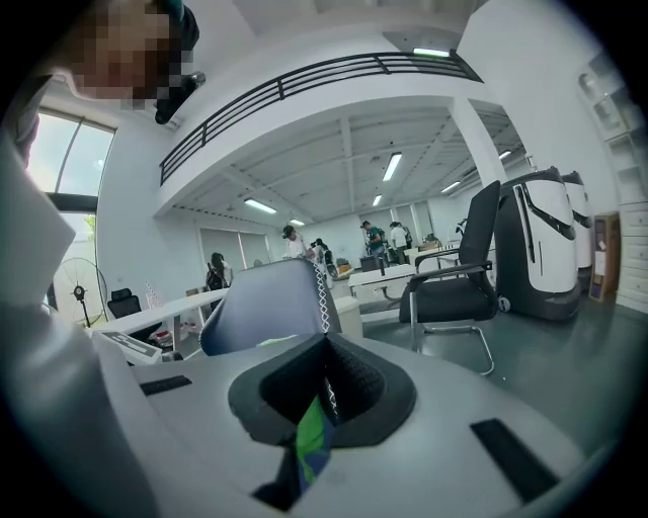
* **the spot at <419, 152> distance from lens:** 2.74 metres
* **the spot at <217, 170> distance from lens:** 1.76 metres
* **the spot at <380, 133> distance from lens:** 2.08 metres
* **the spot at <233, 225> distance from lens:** 4.43 metres
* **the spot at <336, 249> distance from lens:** 5.32 metres
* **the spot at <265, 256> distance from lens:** 5.69 metres
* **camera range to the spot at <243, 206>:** 3.83 metres
